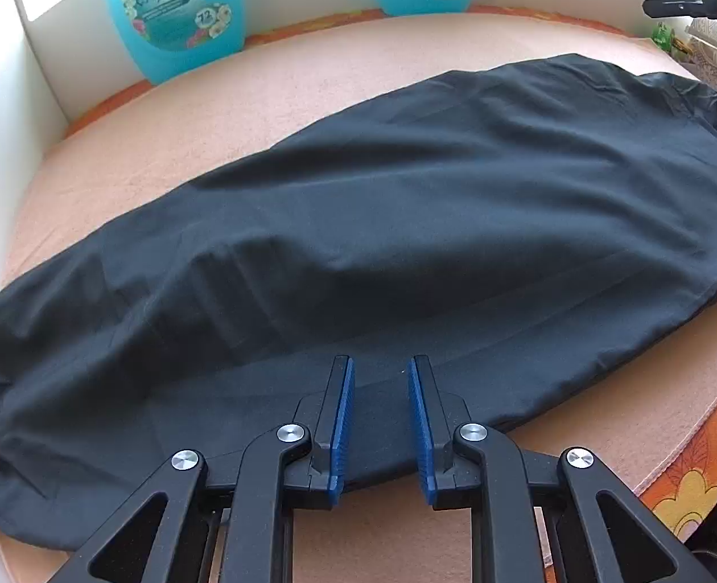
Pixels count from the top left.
[request] Please tell me the depth of the spot at (496, 458) as seen from the camera.
A. 114 mm
B. 68 mm
[reply] B
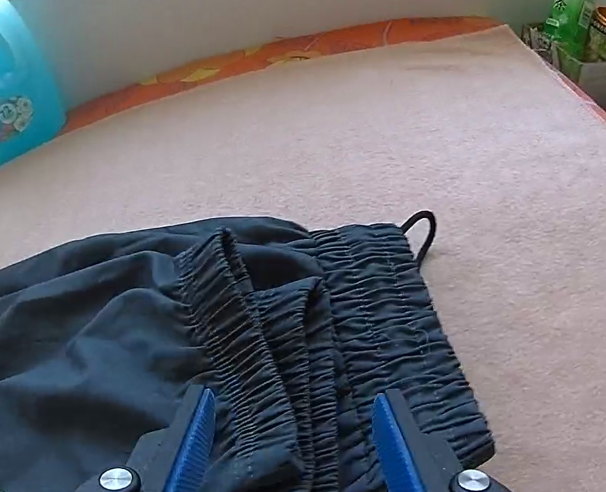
[request] Please tell me the depth of the spot at (367, 32) as seen from the camera.
A. 457 mm
B. 838 mm
[reply] A
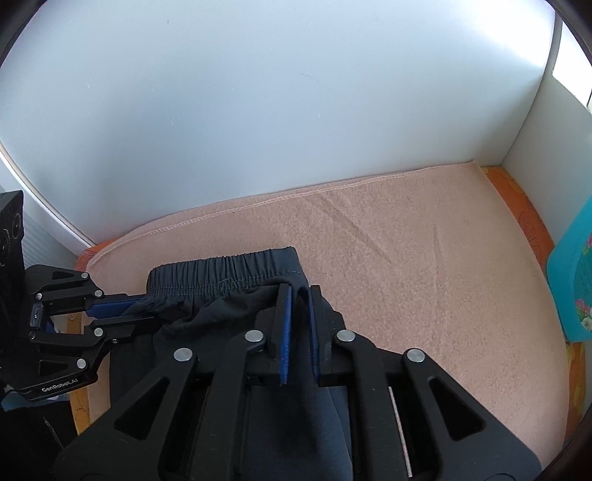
[request] Please tell me the depth of the spot at (325, 329) as seen from the camera.
A. 84 mm
B. 179 mm
[reply] A
